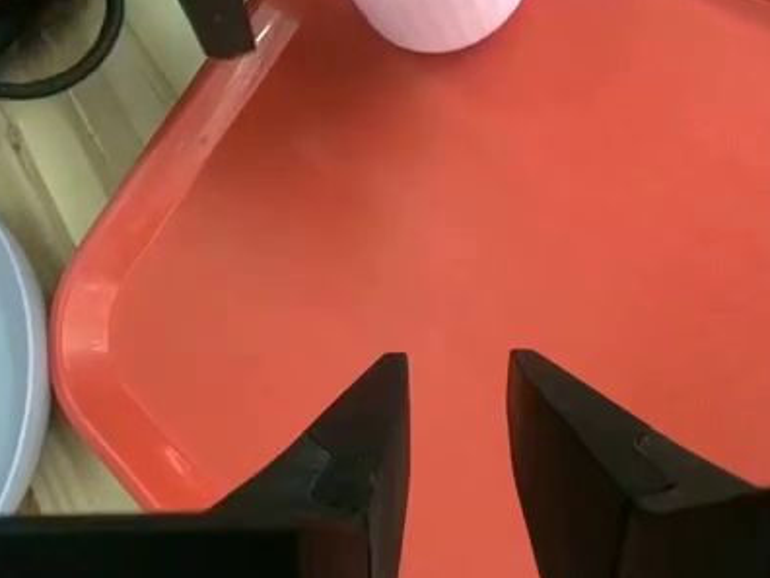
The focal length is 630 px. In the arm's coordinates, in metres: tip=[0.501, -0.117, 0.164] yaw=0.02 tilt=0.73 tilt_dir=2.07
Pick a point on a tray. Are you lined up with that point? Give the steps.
Tray: at (669, 191)
Going straight down, the gripper lands at: (579, 415)
Offset right in the image ~ 0.043 m
Offset up in the image ~ 0.088 m
Image right, in the arm's axes = (cos(yaw), sin(yaw)) = (cos(0.02), sin(0.02)) = (1.000, 0.020)
Image up, in the arm's axes = (-sin(yaw), cos(yaw)) = (-0.020, 1.000)
Move = offset right * image right + offset up * image up = 0.043 * (1.000, 0.020) + 0.088 * (-0.020, 1.000) = (0.041, 0.089) m
New position = tip + move = (0.501, -0.117) + (0.041, 0.089) = (0.542, -0.028) m
Length of the move = sqrt(0.041**2 + 0.089**2) = 0.098 m
Lined up (within 0.02 m)? 0.098 >= 0.02, so no
